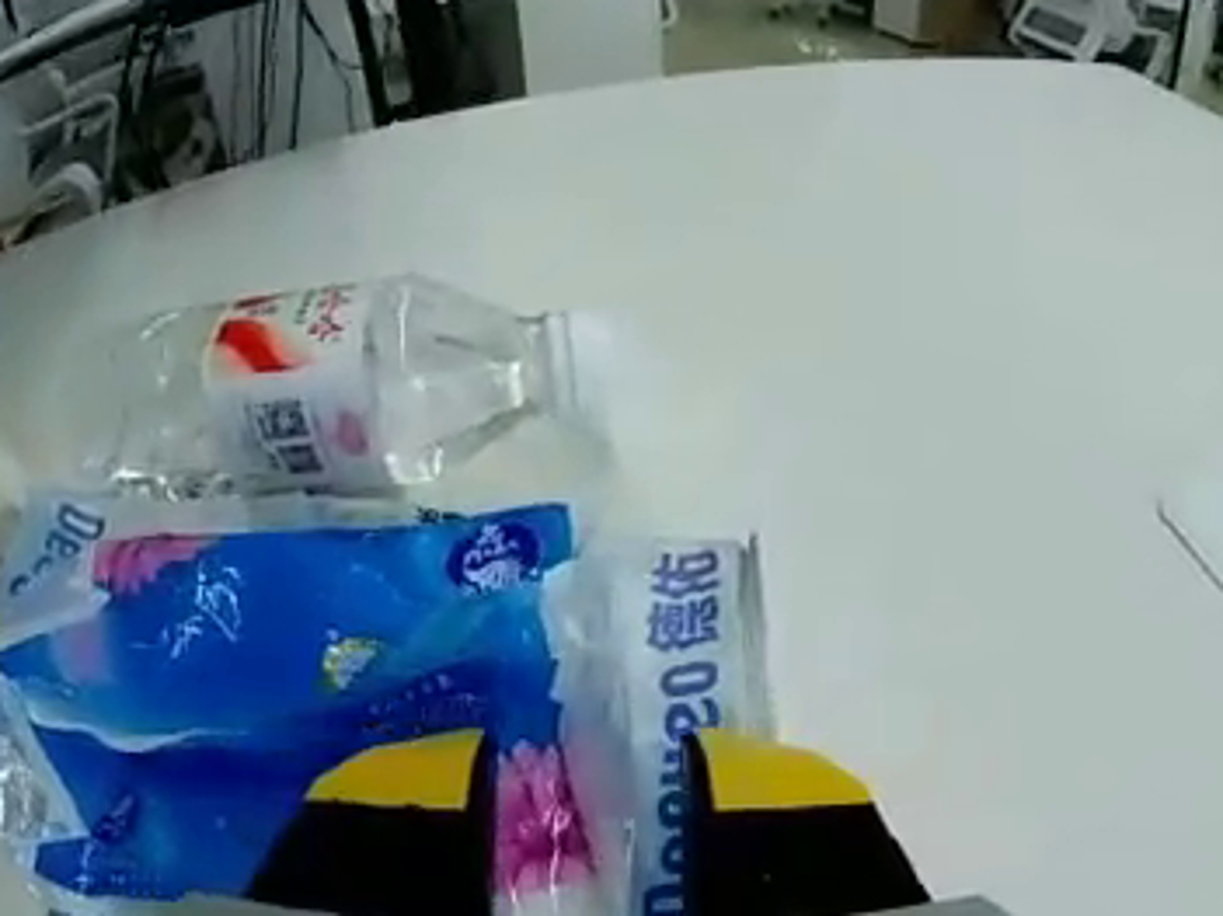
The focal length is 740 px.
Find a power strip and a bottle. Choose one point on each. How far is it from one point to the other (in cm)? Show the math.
Power strip: at (1196, 513), depth ≈ 17.6 cm
Bottle: at (381, 384), depth ≈ 18.7 cm
Gap across the image ≈ 26.0 cm
Depth gap = 18.7 - 17.6 = 1.1 cm
Straight-line distance = sqrt(gap across the image^2 + depth gap^2) = sqrt(26.0^2 + 1.1^2) = 26.0 cm
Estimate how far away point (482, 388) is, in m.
0.197
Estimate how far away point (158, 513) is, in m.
0.198
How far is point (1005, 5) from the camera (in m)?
2.479
